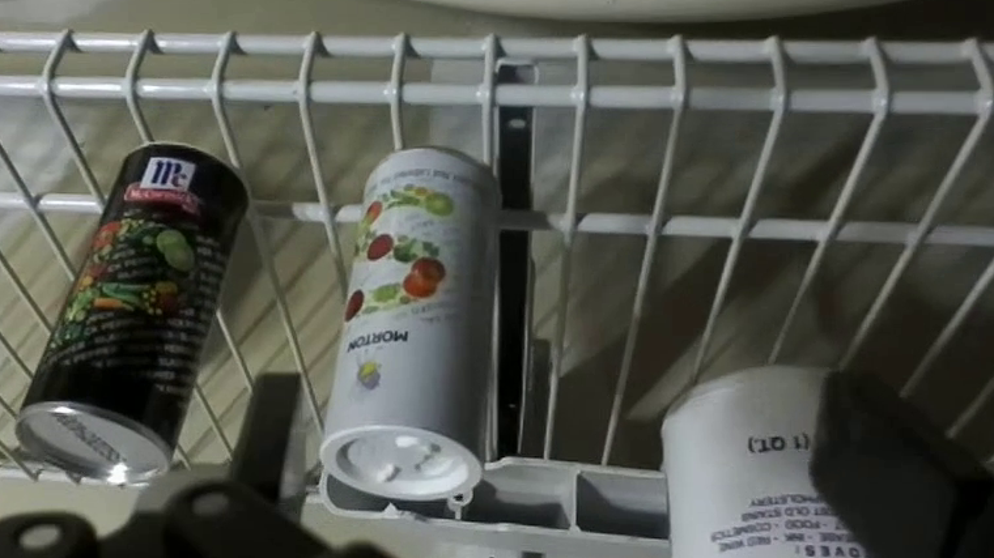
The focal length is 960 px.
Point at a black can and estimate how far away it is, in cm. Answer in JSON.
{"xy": [136, 310], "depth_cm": 24.9}
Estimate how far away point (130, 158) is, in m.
0.28
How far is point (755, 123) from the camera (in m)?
0.26
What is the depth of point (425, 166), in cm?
26.6
